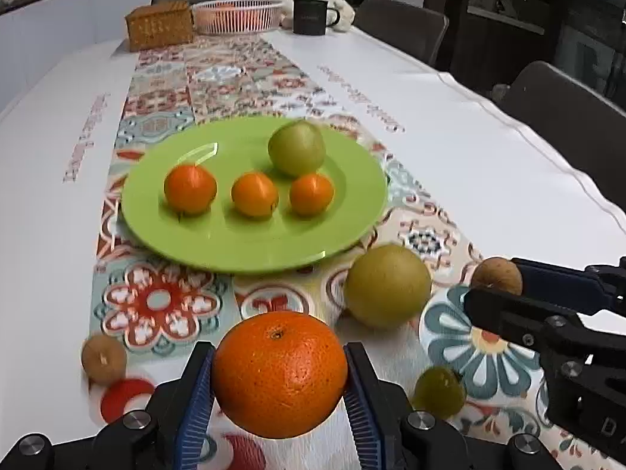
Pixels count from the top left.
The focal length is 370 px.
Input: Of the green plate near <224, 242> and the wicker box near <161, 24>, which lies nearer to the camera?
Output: green plate
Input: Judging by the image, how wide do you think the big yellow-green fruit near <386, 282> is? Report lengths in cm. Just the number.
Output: 5.0
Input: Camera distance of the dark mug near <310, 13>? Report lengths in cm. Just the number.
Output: 75.5
